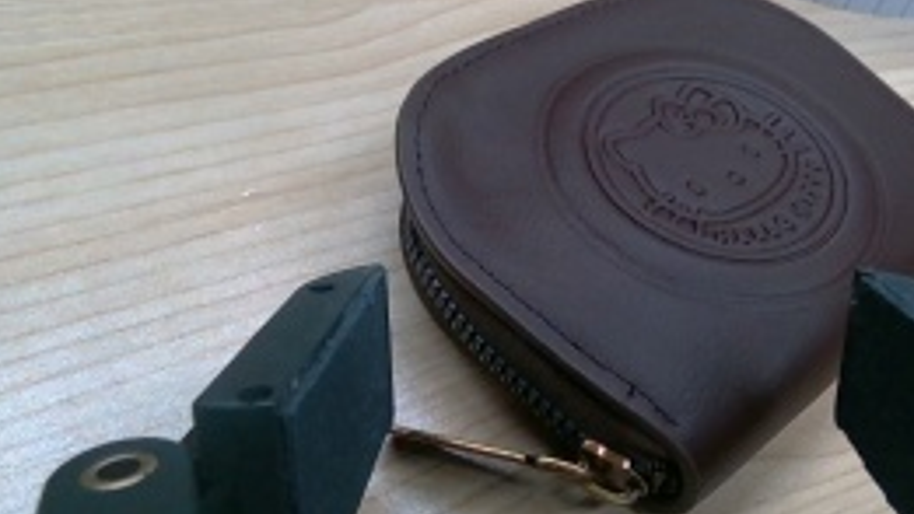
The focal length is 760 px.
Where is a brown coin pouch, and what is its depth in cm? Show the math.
Position in the image: (663, 159)
Opposite edges: (507, 31), (831, 376)
Size in pixels = sqrt((831 - 507)^2 + (376 - 31)^2) = 473 px
Real size: about 8.6 cm
Depth = focal length * real size / size in pixels = 760 * 8.6 / 473 = 13.8 cm
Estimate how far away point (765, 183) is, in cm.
13.7
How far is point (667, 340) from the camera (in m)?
0.114
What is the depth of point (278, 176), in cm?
14.8
